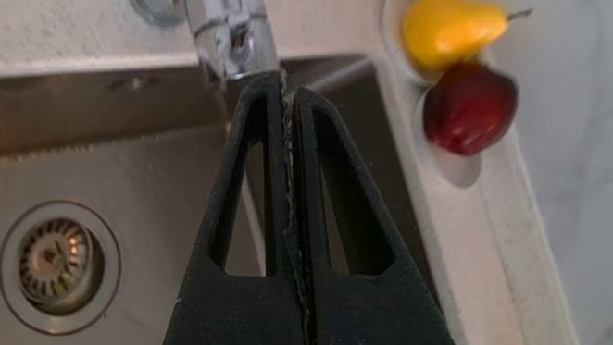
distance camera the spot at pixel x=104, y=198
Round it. Approx. 54 cm
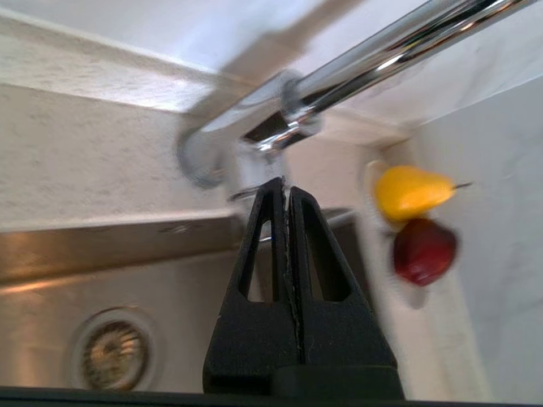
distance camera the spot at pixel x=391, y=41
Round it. Approx. 21 cm
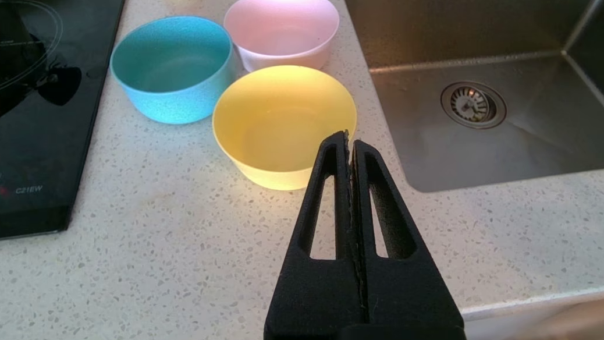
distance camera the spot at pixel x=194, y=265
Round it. Approx. 30 cm
